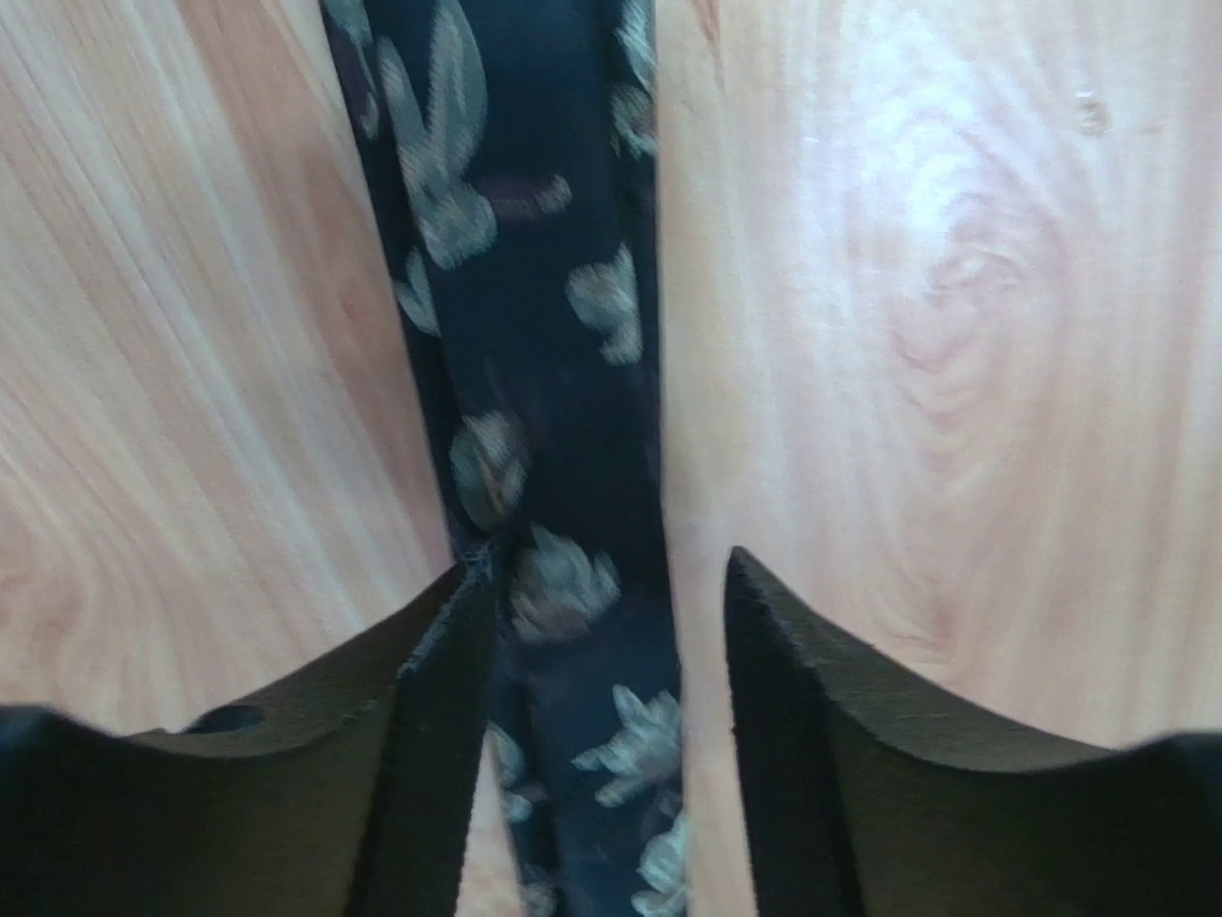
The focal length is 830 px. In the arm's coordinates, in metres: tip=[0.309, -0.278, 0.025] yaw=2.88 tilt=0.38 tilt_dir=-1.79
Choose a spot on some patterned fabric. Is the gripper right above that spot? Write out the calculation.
Patterned fabric: pixel (499, 87)
Spot straight below the gripper: (612, 572)
Gap right in the image ≈ -0.016 m
Gap up in the image ≈ 0.080 m
Image right, in the arm's axes = (cos(yaw), sin(yaw)) = (cos(2.88), sin(2.88)) = (-0.966, 0.259)
Image up, in the arm's axes = (-sin(yaw), cos(yaw)) = (-0.259, -0.966)
Move = gap right × image right + gap up × image up = -0.016 × (-0.966, 0.259) + 0.080 × (-0.259, -0.966) = (-0.005, -0.081) m
Goal = tip + move = (0.309, -0.278) + (-0.005, -0.081) = (0.304, -0.359) m
Length of the move = √((-0.005)² + (-0.081)²) = 0.081 m
Lined up (within 0.02 m)? 0.081 ≥ 0.02, so no
